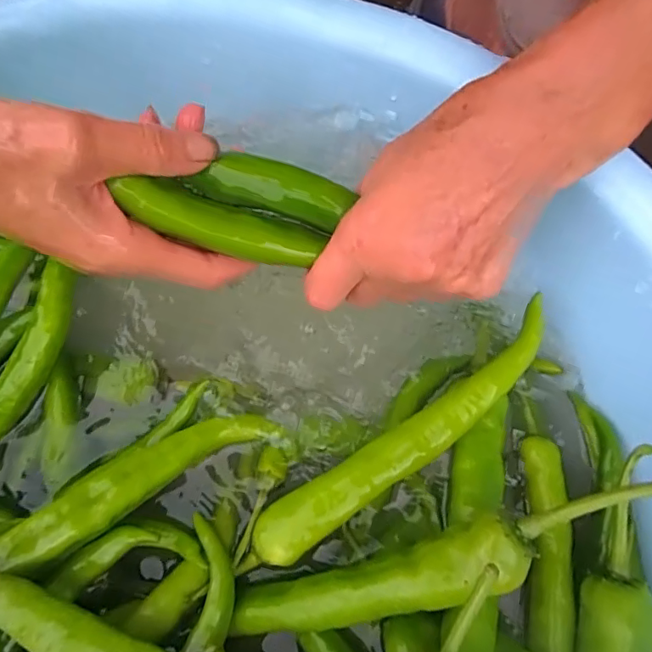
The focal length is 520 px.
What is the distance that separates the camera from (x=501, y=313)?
1.004 ft

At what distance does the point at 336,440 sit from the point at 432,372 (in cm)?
6.6

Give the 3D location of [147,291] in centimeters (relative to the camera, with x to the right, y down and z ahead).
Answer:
(-10.2, -2.0, 30.0)

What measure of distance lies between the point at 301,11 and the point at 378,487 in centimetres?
25.1

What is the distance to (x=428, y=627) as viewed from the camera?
236 mm

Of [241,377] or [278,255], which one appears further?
[241,377]

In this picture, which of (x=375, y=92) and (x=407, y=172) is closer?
(x=407, y=172)

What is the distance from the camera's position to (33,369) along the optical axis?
265 millimetres

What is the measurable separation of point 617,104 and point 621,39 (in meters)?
0.022

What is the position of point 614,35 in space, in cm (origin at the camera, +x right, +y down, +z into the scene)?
(10.5, -10.6, 19.1)

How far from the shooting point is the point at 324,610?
225 mm

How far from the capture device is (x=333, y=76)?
297 millimetres

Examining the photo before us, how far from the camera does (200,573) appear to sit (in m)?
0.241

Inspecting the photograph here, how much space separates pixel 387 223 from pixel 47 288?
18.2 cm

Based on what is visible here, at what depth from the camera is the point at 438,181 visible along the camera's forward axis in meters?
0.208

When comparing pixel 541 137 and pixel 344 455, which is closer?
pixel 541 137

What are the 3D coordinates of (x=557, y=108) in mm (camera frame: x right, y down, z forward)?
(87, -82, 198)

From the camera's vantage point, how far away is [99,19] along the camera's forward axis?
0.936 ft

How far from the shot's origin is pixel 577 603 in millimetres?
240

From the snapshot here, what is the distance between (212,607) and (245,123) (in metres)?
0.266

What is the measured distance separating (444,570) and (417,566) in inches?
0.48

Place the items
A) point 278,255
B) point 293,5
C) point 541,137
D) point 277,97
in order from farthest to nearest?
point 277,97, point 293,5, point 278,255, point 541,137

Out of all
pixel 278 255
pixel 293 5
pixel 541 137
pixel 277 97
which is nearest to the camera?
pixel 541 137
